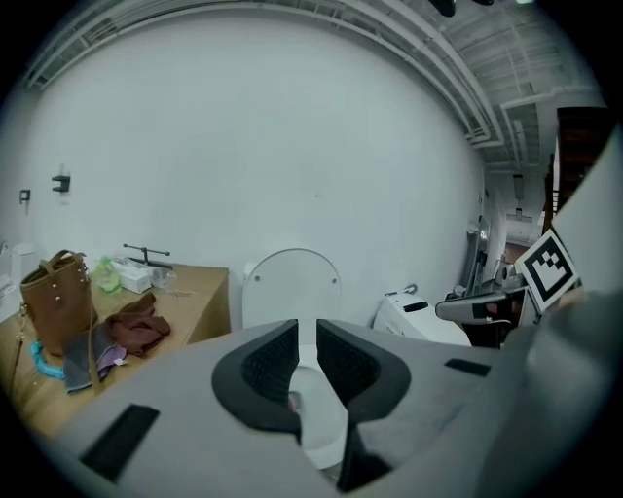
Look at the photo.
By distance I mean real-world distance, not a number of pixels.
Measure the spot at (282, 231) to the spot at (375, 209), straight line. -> 0.55 metres
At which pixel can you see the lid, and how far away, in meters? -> (289, 284), 0.50 metres
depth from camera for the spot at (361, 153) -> 0.72 metres
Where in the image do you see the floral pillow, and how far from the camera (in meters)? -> not in the image
